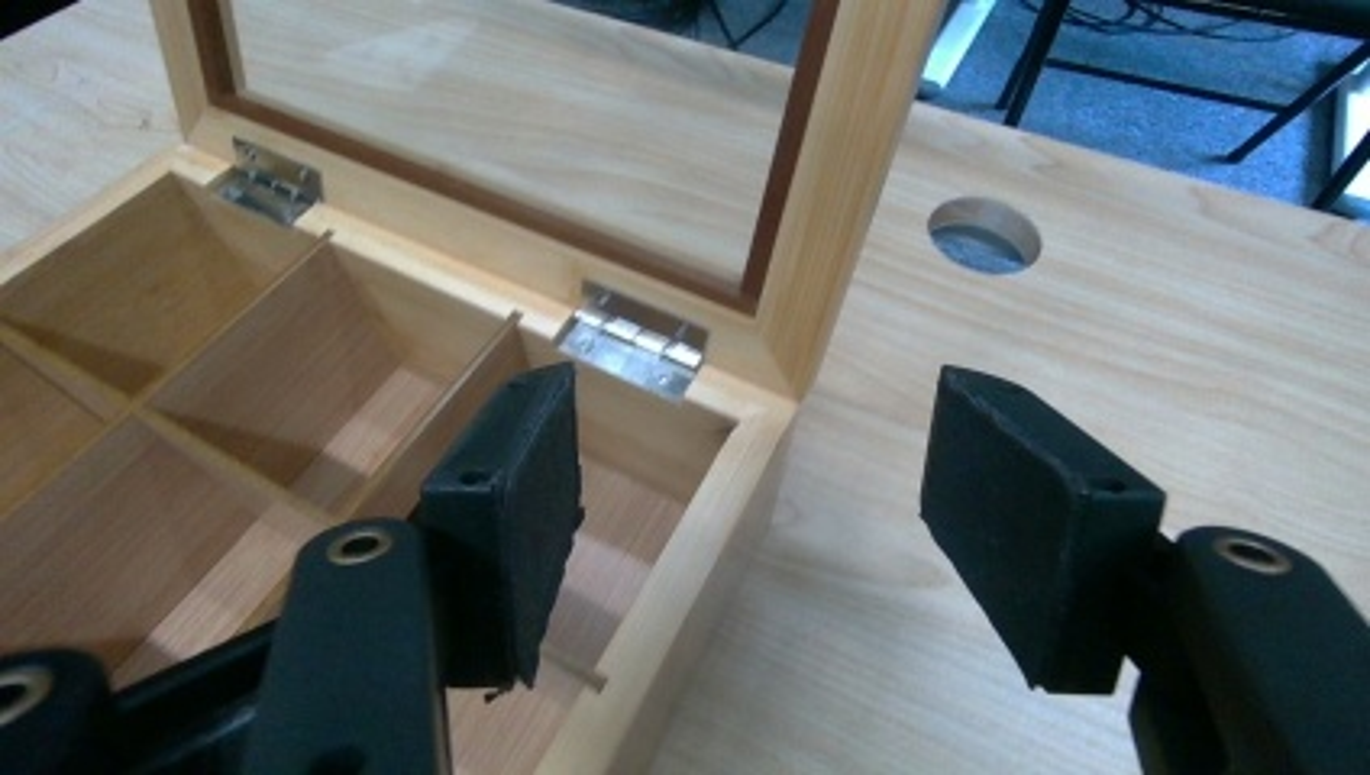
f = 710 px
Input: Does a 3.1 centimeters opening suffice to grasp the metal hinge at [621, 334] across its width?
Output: yes
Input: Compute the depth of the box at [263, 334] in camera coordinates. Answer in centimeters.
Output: 20.3 centimeters
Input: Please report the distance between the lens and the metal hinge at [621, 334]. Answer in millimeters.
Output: 189 millimeters
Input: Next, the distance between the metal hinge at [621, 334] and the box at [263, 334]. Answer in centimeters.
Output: 10.6 centimeters
